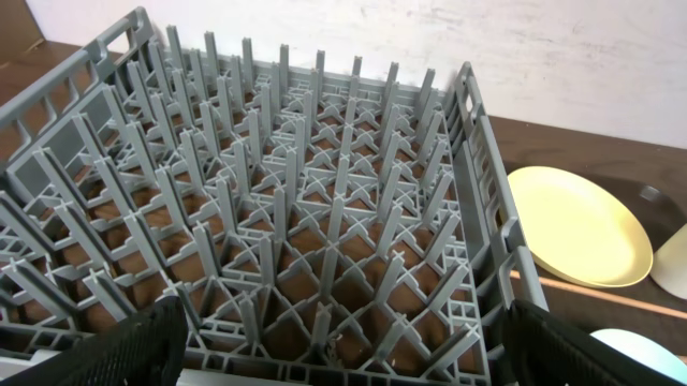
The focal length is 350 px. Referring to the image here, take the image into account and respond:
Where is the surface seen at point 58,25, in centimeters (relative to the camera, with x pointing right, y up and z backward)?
(-47.9, 28.1, -57.5)

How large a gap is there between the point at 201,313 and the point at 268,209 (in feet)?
0.42

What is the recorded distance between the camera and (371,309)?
0.34 metres

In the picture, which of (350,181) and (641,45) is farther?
(641,45)

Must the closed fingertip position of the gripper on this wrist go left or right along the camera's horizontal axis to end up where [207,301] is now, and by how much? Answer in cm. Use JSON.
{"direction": "left", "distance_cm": 12.7}

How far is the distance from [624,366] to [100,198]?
17.48 inches

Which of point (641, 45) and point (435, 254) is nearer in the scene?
point (435, 254)

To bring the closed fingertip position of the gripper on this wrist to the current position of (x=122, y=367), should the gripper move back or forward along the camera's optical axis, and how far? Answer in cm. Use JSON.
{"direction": "back", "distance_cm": 2.6}

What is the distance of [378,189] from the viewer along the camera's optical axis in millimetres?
435

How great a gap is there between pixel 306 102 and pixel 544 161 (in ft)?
1.24

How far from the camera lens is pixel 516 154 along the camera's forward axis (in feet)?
1.78

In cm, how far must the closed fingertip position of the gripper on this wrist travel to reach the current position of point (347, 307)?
25.3

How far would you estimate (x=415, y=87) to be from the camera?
575 millimetres

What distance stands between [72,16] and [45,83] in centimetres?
30.3

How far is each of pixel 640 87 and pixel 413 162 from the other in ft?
1.30

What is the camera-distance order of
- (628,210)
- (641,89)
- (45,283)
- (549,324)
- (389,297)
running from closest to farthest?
1. (549,324)
2. (45,283)
3. (389,297)
4. (628,210)
5. (641,89)

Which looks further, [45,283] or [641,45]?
[641,45]

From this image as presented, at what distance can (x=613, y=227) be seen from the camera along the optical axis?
0.45 m

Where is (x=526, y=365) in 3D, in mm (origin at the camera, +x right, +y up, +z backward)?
(44, -42, -85)

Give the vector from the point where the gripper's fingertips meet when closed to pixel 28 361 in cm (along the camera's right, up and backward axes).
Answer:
(-17.9, -6.2, -10.1)

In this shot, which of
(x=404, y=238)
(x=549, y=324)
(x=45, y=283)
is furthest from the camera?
(x=404, y=238)

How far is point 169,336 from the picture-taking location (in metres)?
0.09

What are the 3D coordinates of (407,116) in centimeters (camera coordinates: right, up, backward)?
(9.7, 12.3, -55.3)

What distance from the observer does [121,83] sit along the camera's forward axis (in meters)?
0.47

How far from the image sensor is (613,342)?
1.015ft

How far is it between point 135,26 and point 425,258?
50.8 centimetres

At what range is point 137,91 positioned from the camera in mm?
466
